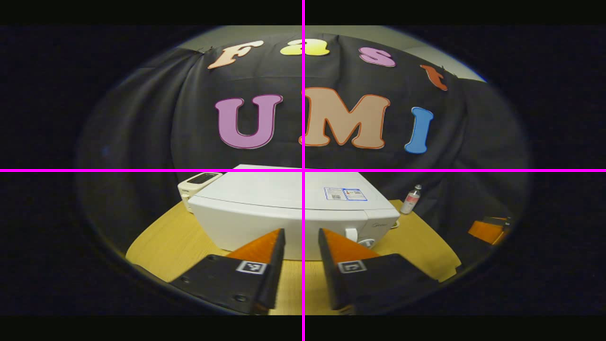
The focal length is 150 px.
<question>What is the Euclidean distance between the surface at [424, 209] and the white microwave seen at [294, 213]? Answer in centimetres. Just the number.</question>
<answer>83.6</answer>
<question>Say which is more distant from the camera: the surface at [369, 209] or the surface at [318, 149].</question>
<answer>surface at [318, 149]</answer>
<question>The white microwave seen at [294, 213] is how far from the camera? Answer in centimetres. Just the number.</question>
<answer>23.6</answer>
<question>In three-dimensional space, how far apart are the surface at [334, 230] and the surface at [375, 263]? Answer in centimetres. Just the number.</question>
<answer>17.9</answer>
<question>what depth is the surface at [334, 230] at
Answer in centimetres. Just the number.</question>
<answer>24.0</answer>
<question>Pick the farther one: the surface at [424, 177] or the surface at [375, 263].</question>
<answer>surface at [424, 177]</answer>
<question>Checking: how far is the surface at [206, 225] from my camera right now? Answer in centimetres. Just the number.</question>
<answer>25.5</answer>
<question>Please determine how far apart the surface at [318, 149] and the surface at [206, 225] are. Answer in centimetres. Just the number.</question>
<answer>48.3</answer>
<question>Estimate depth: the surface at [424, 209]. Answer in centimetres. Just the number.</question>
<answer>64.0</answer>
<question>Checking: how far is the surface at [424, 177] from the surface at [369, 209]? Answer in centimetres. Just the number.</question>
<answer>59.3</answer>
